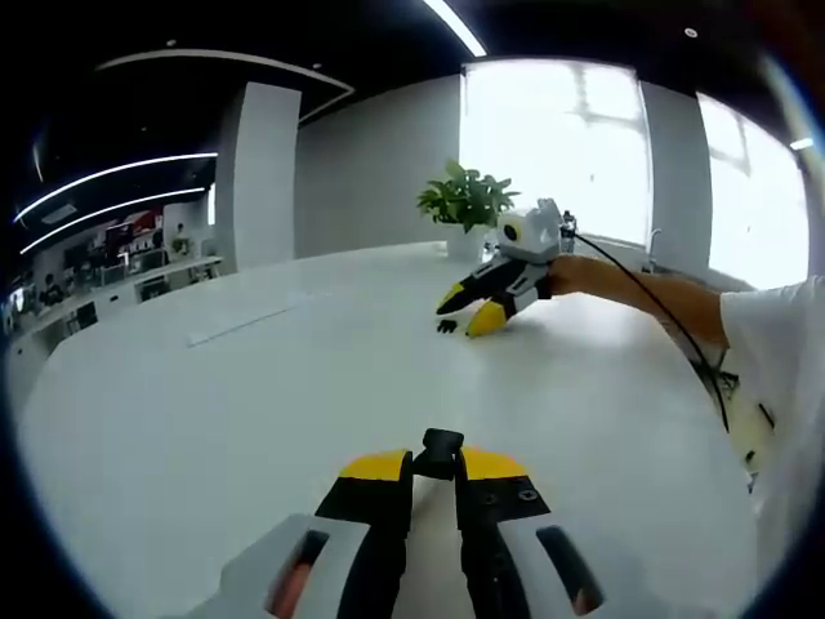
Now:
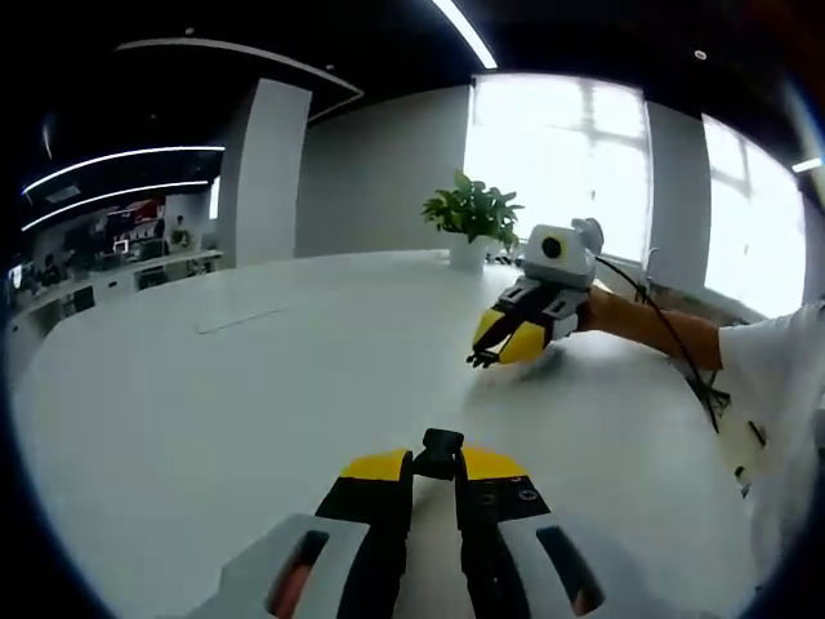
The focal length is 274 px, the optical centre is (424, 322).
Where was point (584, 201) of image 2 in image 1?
[583, 185]
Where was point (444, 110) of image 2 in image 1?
[435, 101]
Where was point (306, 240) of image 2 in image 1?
[305, 240]
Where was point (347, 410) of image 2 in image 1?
[324, 421]
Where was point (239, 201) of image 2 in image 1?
[235, 206]
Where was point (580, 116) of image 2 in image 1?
[575, 100]
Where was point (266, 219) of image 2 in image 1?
[263, 222]
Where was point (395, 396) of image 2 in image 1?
[374, 404]
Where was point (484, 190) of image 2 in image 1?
[478, 178]
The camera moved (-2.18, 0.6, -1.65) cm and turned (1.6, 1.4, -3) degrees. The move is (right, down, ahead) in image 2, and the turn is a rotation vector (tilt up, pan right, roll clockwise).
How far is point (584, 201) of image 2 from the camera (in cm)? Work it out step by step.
In image 1: (583, 185)
Lens distortion: too large to triangulate
Depth ≈ 181.7 cm
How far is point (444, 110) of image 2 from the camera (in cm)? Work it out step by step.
In image 1: (435, 101)
Lens distortion: too large to triangulate
Depth ≈ 210.7 cm
